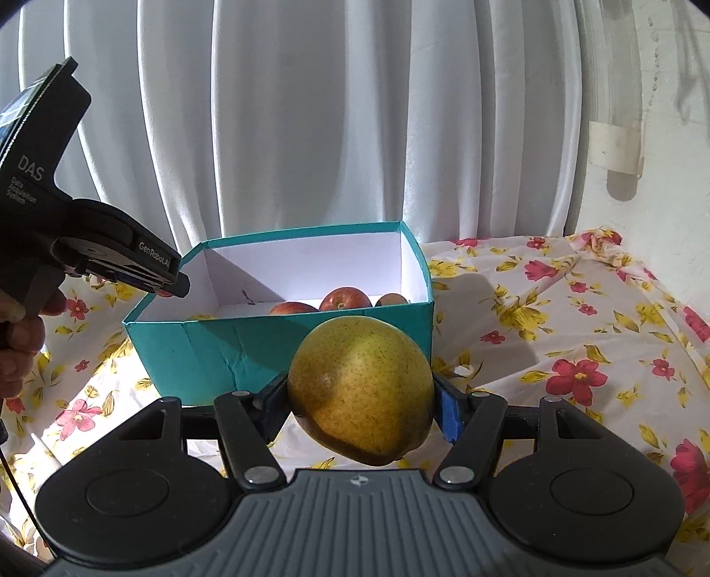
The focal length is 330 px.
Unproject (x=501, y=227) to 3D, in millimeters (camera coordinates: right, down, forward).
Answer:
(296, -148, 634)

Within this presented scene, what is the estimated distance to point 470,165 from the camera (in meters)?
0.548

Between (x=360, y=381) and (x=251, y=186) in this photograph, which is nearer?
(x=360, y=381)

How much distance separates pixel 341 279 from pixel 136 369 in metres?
0.312

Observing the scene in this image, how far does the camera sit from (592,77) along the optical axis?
0.415 m

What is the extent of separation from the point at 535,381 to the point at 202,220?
596mm

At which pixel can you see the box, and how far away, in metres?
(231, 351), 0.264 metres

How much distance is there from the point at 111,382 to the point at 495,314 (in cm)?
52.0

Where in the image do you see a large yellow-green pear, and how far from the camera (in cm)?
(362, 389), 10.1 cm

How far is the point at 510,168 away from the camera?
56.4cm

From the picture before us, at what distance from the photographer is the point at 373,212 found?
609mm

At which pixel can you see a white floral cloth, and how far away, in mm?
(555,337), 354 mm

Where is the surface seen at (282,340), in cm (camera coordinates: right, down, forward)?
(-6.1, 3.4, 25.8)

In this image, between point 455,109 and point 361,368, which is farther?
point 455,109

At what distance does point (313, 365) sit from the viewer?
11.0 cm

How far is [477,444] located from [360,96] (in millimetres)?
567

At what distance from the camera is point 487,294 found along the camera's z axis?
0.455 meters

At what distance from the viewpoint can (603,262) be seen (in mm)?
516

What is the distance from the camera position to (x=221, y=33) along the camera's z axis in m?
0.367
